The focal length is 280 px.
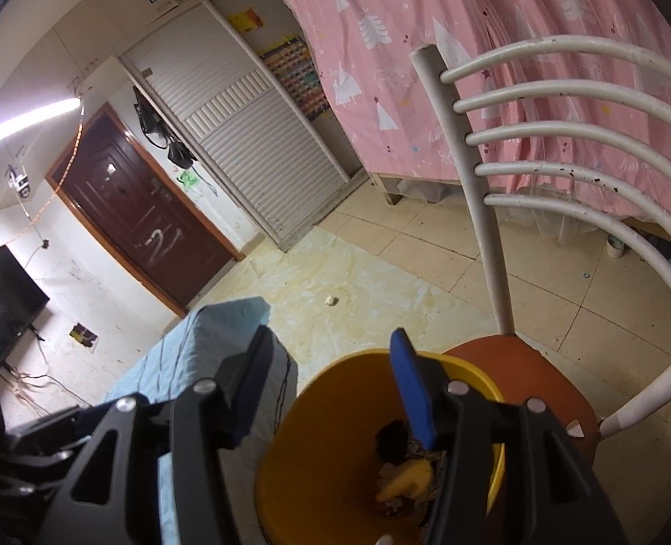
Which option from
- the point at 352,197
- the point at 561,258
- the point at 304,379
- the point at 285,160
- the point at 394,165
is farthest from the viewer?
the point at 352,197

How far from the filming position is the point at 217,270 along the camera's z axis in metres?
2.527

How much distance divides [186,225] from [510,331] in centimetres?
253.1

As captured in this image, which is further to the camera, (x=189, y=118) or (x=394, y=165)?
(x=189, y=118)

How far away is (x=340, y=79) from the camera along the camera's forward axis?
3.782 feet

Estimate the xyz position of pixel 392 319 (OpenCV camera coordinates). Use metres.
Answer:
(0.233, 0.193, 1.117)

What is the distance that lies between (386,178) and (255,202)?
920 mm

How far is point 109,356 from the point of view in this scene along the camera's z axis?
1450mm

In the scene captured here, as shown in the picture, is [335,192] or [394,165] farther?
[335,192]

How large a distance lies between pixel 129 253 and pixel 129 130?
112.1 cm

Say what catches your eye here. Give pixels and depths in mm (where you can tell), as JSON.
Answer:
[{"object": "small pale scrap", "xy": [332, 301], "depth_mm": 1412}, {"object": "trash", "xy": [405, 481], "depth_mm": 292}, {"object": "orange seat", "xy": [529, 368]}]

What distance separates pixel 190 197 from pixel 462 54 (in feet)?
7.492

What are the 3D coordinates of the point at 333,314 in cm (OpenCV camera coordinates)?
(-1.2, 20.2, 134.7)

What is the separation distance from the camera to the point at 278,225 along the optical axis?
200.3 cm

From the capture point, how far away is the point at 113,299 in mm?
1982

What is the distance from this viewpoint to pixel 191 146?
1514mm

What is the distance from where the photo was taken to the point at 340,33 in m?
0.920

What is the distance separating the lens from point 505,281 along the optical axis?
33.6 cm
